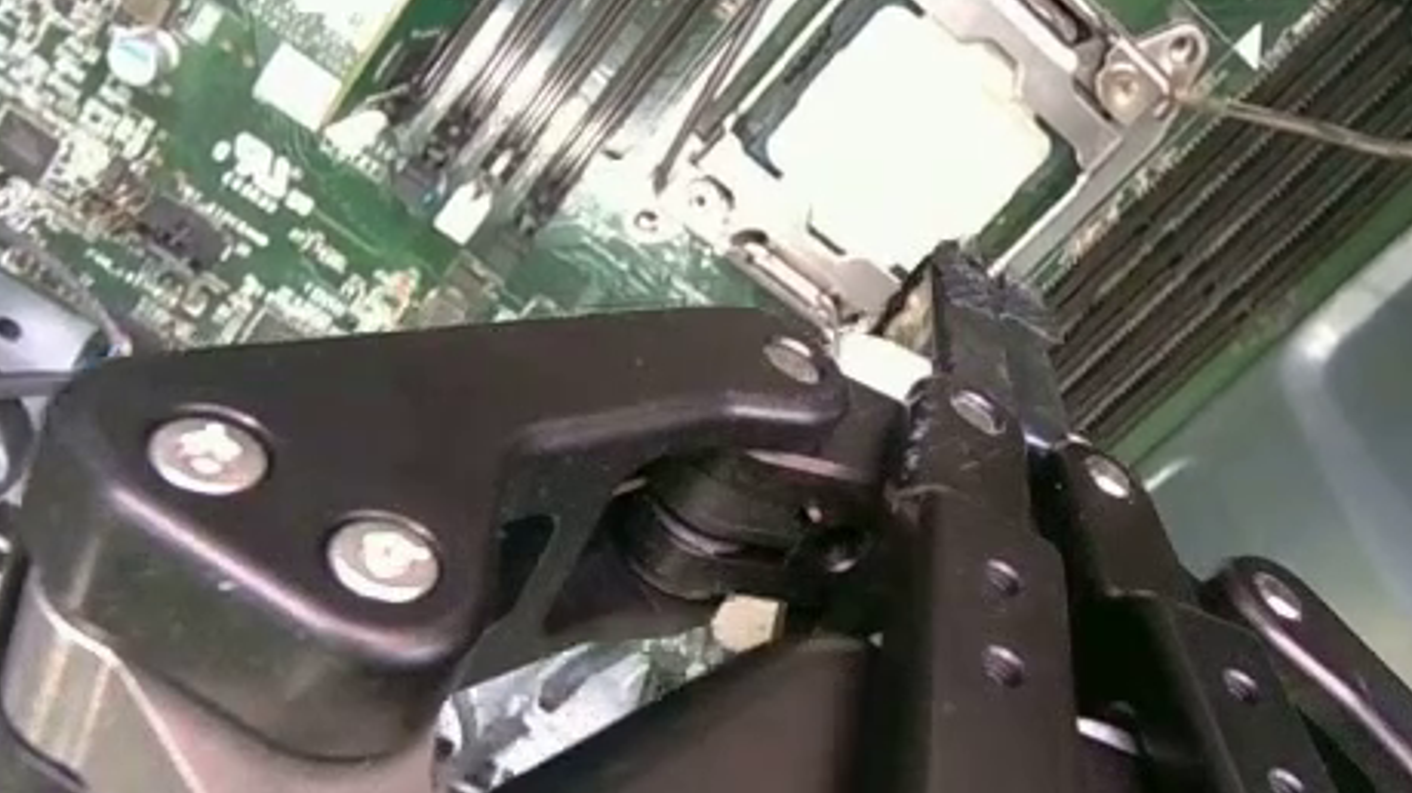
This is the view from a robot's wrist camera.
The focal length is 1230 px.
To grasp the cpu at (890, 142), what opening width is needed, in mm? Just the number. 47
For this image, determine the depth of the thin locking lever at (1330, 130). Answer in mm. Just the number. 234
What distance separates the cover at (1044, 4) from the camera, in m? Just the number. 0.221
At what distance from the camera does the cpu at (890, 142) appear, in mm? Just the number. 230
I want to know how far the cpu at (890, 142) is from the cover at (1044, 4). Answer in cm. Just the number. 3.7
